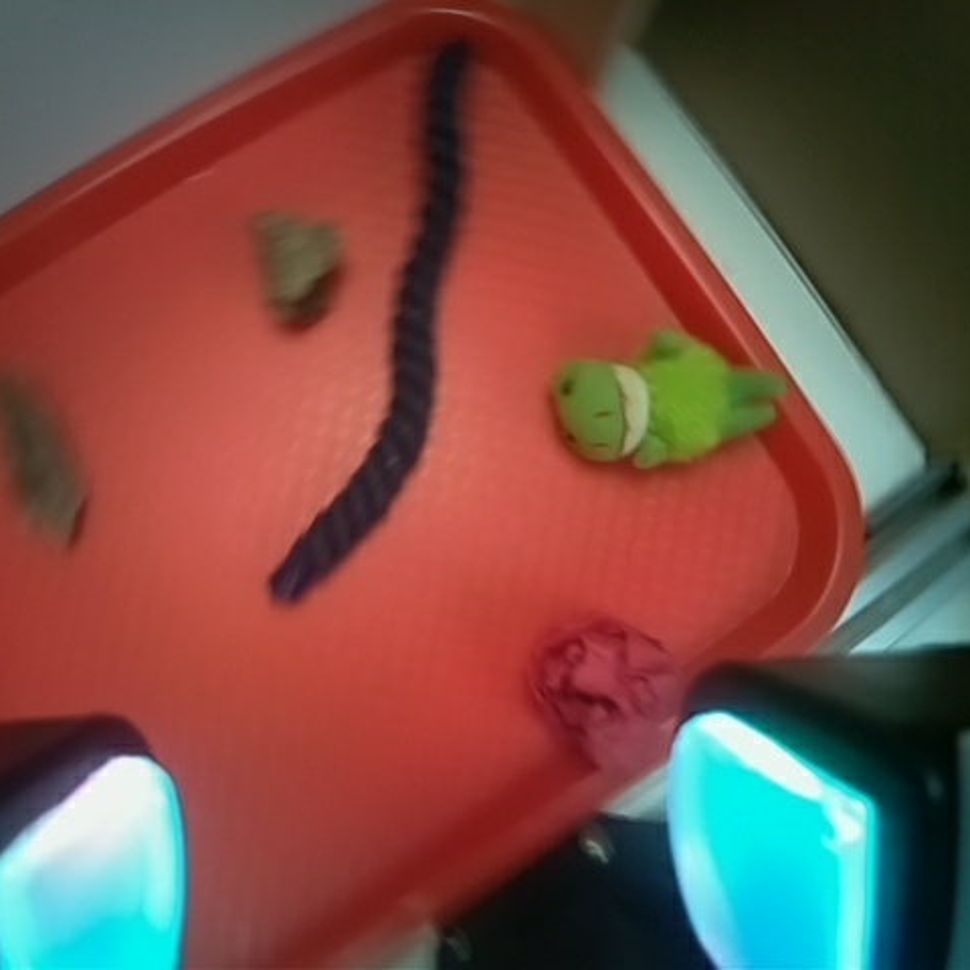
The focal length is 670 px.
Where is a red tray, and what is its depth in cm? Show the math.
Position in the image: (362, 756)
Edge pixels: (52, 187), (527, 859)
Size in the image = √((527 − 52)² + (859 − 187)²) = 823 px
Actual size ≈ 30.3 cm
Depth = focal length × actual size / size in the image = 670 × 30.3 / 823 = 24.7 cm
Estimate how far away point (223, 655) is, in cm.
24.0
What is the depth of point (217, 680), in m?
0.239
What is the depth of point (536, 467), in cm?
25.2
